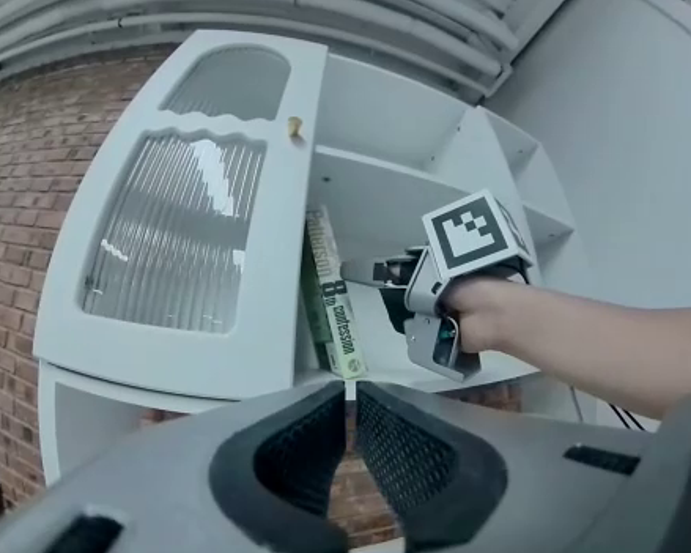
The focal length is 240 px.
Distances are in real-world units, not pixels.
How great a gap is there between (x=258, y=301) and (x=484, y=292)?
20.3 cm

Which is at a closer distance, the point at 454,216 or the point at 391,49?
the point at 454,216

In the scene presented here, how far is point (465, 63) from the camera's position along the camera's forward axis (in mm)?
869

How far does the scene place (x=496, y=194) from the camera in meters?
0.43

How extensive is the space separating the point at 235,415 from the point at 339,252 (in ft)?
1.55

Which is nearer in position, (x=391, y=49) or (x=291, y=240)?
(x=291, y=240)

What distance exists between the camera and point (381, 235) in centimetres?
55.6

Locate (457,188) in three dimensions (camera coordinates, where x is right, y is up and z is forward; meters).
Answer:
(0.199, 0.156, 0.383)

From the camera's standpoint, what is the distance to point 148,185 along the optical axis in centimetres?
22.4

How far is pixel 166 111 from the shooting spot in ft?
0.80

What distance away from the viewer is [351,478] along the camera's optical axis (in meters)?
0.47

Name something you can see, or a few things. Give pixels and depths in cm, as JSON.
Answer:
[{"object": "book", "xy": [334, 315], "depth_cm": 30.9}]

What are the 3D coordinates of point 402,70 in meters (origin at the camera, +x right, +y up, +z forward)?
(0.297, 1.079, 0.979)

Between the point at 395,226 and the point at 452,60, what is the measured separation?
1099 mm

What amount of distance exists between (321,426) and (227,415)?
3.5 centimetres

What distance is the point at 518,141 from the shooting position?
1.835ft

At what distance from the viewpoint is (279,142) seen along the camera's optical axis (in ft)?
0.91

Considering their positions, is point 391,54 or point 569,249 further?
point 391,54
